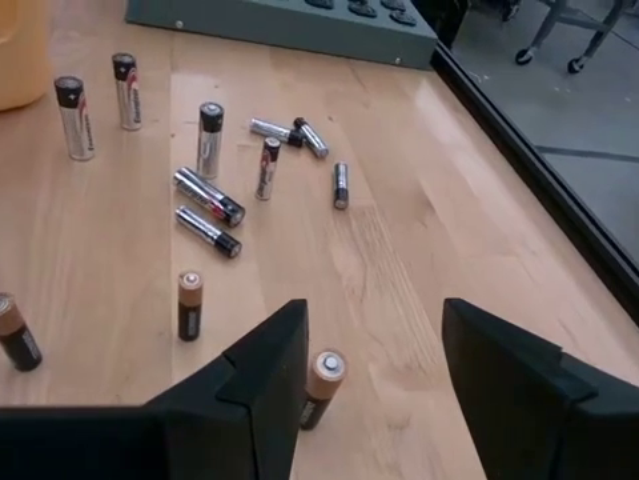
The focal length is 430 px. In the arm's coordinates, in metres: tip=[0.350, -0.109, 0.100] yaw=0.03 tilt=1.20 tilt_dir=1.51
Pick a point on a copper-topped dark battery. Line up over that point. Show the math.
Copper-topped dark battery: at (322, 382)
Where the gripper would land: (298, 470)
Gap right in the image ≈ -0.001 m
Gap up in the image ≈ 0.016 m
Image right, in the arm's axes = (cos(yaw), sin(yaw)) = (cos(0.03), sin(0.03)) = (1.000, 0.030)
Image up, in the arm's axes = (-sin(yaw), cos(yaw)) = (-0.030, 1.000)
Move = gap right · image right + gap up · image up = -0.001 · (1.000, 0.030) + 0.016 · (-0.030, 1.000) = (-0.001, 0.016) m
Goal = tip + move = (0.350, -0.109) + (-0.001, 0.016) = (0.349, -0.093) m
Length of the move = √((-0.001)² + 0.016²) = 0.016 m
Already lined up (within 0.02 m)? 0.016 < 0.02, so yes
